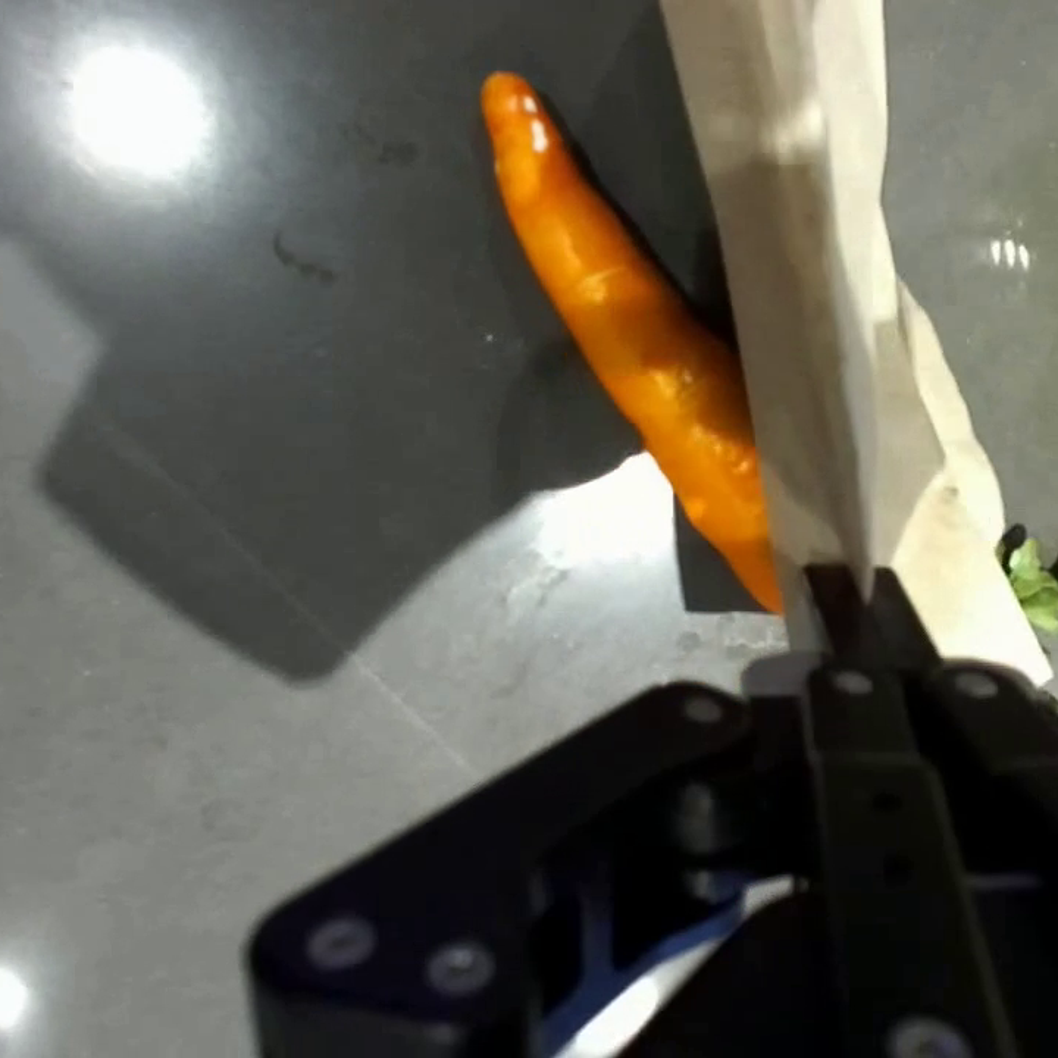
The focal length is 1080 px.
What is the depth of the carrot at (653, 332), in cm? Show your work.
Real span ≈ 2.5 cm
Endpoints: (593, 371), (688, 310)
Apparent span = √((688 - 593)² + (371 - 310)²) = 113 px
Distance = focal length × real span / apparent span = 1080 × 2.5 / 113 = 23.9 cm
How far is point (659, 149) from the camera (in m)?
0.246
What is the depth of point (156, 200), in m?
0.235
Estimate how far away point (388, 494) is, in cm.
25.9
